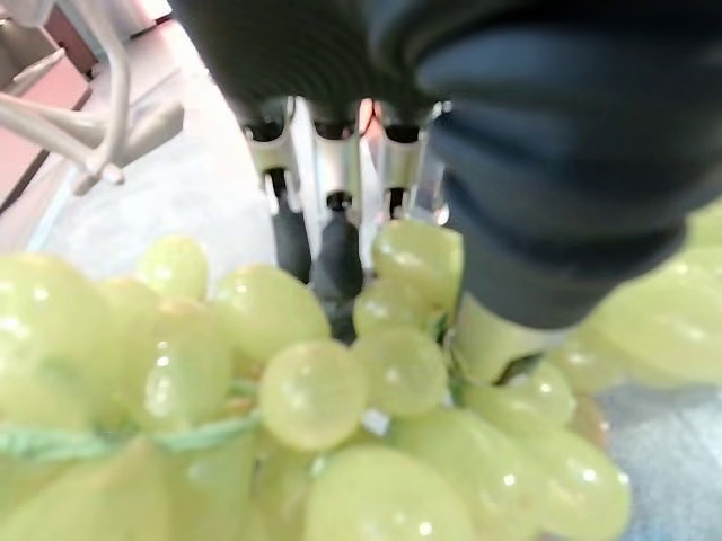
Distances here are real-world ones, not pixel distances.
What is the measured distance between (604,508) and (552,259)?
5.8 cm

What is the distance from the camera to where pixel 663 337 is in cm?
9.4

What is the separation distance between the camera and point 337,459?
7.5cm

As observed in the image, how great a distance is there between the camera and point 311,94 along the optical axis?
0.266ft

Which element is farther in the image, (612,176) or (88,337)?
(88,337)

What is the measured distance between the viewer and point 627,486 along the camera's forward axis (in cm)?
7.7

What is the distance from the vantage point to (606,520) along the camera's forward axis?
0.242 ft

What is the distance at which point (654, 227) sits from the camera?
4.8cm

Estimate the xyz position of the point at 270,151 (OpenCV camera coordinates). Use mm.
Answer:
(-31, -43, 111)

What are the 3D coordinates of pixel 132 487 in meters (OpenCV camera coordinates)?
(-0.042, 0.035, 0.063)

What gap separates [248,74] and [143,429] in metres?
0.076

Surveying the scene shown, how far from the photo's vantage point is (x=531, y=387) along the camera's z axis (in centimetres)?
8.6

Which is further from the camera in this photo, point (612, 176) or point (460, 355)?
point (460, 355)

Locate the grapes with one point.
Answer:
[328,395]

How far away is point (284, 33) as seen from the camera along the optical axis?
0.206 feet

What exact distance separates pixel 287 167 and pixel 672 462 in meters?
0.139

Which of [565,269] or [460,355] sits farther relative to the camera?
[460,355]

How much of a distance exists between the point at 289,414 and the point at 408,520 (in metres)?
0.029
